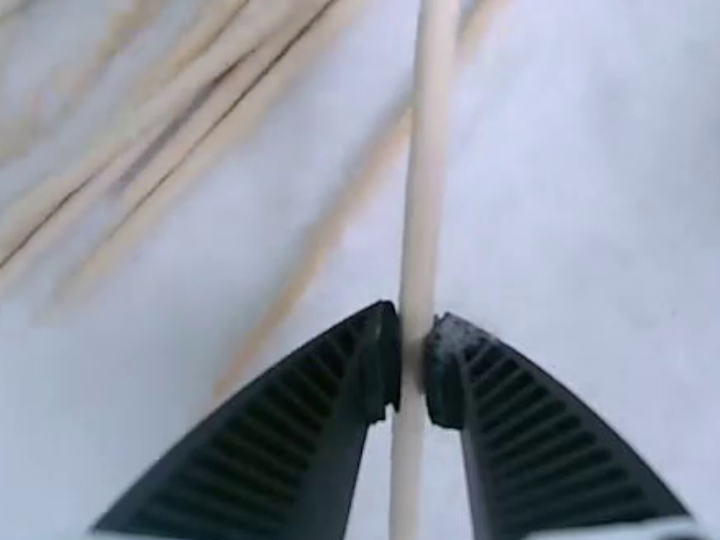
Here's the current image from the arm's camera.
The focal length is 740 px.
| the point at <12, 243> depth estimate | 0.224 m |
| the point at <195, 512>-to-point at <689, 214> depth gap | 0.101 m |
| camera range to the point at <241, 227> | 0.216 m |
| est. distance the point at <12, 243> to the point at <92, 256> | 0.023 m |
